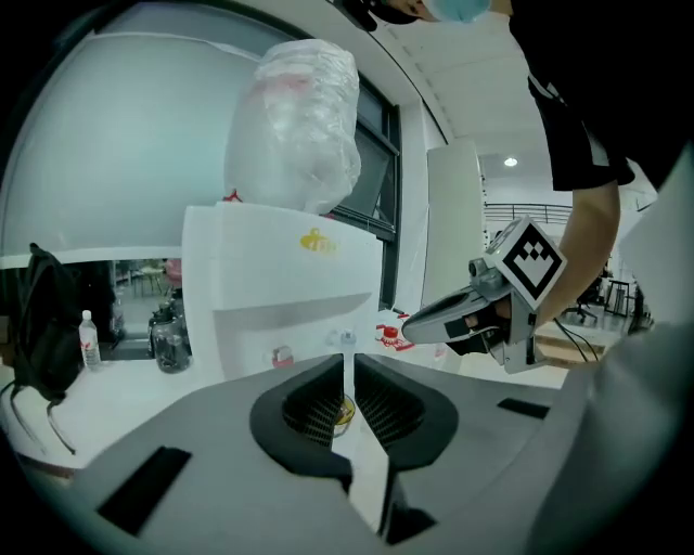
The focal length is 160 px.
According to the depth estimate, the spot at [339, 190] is 274 mm from the camera.
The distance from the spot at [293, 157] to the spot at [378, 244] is 217 mm.
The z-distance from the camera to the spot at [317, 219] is 212 mm.
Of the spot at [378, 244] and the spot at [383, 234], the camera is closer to the spot at [378, 244].
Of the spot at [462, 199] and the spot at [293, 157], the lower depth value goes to the spot at [293, 157].
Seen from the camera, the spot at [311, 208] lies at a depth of 289 mm.
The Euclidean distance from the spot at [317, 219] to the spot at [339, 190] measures 103 mm.
